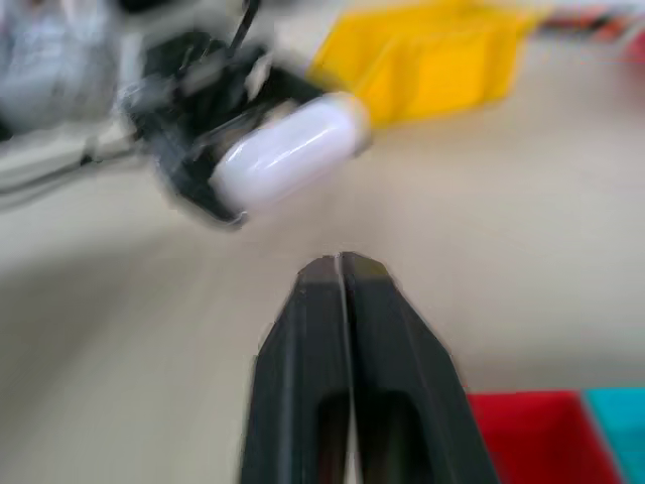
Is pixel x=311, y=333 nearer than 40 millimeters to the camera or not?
No

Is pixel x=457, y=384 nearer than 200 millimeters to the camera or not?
Yes

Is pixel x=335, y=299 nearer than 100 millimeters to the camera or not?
Yes

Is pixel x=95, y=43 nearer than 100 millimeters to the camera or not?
No

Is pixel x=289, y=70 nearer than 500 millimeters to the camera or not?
Yes

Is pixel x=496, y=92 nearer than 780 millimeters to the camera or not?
Yes

